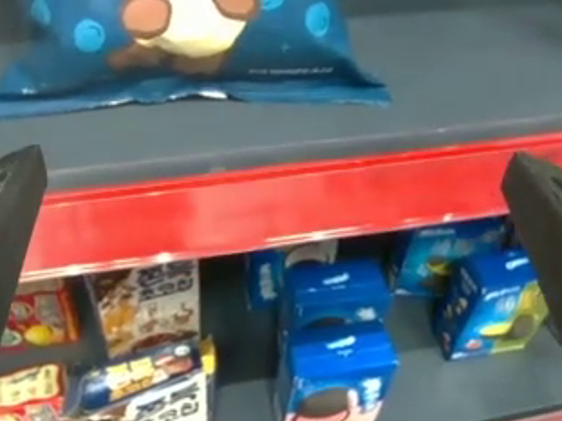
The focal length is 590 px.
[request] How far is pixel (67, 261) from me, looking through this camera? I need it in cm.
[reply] 26.9 cm
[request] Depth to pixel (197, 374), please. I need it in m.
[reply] 0.479 m
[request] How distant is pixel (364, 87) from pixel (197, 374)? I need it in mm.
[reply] 270 mm
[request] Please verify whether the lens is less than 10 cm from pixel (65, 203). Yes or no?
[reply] no
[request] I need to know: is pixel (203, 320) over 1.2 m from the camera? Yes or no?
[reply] no
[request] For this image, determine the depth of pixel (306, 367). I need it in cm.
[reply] 52.6 cm
